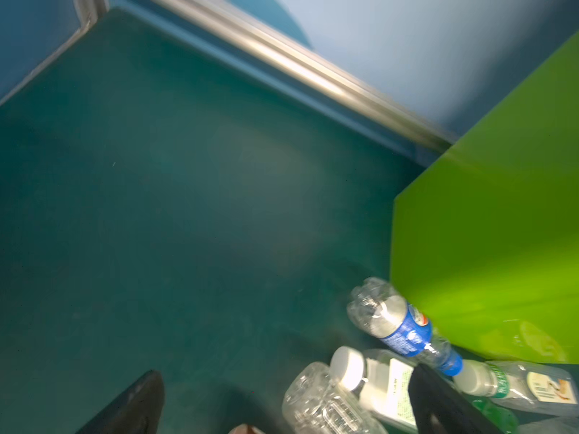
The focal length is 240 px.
Does shifting the white cap at 347,359 leftward increase its distance from the gripper?
No
Would the gripper fingertips be able to reach the blue-labelled bottle by moving at most 0.1 m in a straight line?
No
Does 0.2 m of forward motion overshoot the white cap at 347,359, in terms of where the gripper's fingertips end up?
Yes
